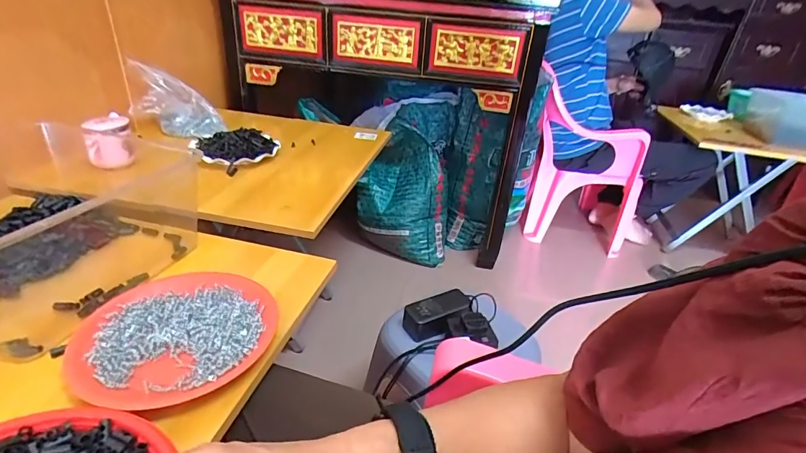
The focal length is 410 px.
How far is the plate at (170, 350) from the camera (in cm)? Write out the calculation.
Opposite edges: (63, 371), (278, 312)
Actual size ~ 24.0 cm
Size in the image = sqrt((278 - 63)**2 + (371 - 312)**2) = 223 px
Distance from the camera = focal length * actual size / size in the image = 410 * 24.0 / 223 = 44.1 cm
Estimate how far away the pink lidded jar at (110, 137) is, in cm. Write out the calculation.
Opposite edges: (111, 111), (111, 169)
Actual size ~ 11.3 cm
Size in the image = 169 - 111 = 58 px
Distance from the camera = focal length * actual size / size in the image = 410 * 11.3 / 58 = 79.9 cm
